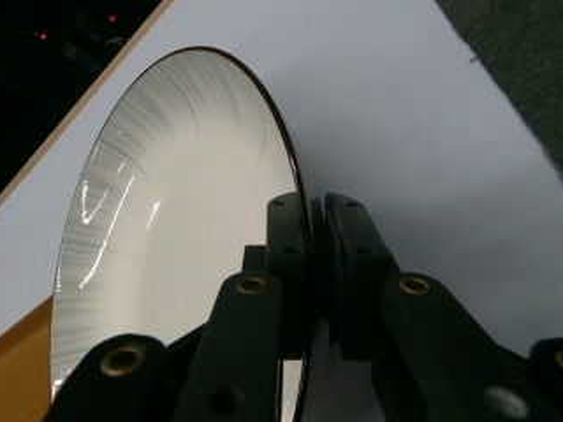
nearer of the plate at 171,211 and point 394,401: Point 394,401.
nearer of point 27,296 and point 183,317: Point 183,317.
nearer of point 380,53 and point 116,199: Point 380,53.
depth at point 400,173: 14 centimetres.
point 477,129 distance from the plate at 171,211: 14 centimetres.
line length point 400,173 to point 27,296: 34 centimetres.
